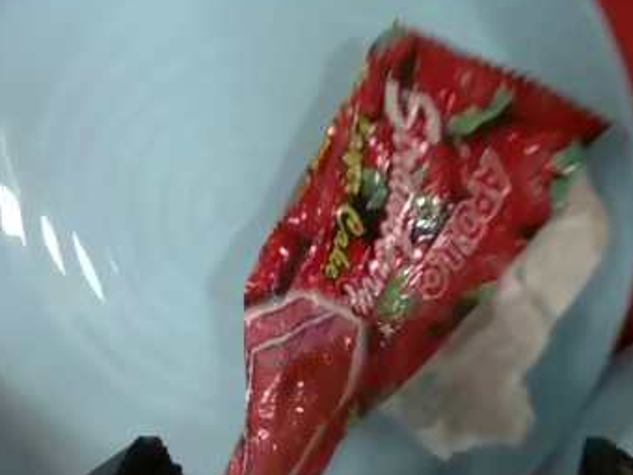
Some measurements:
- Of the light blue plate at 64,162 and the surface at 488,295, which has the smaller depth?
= surface at 488,295
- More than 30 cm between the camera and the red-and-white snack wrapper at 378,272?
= No
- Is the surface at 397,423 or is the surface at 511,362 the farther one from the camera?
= surface at 397,423
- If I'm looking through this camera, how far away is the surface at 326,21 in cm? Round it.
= 15
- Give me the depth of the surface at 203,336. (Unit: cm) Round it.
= 16
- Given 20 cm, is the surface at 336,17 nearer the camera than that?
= Yes
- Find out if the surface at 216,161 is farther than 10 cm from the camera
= Yes
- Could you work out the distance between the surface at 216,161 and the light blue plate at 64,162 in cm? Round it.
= 4
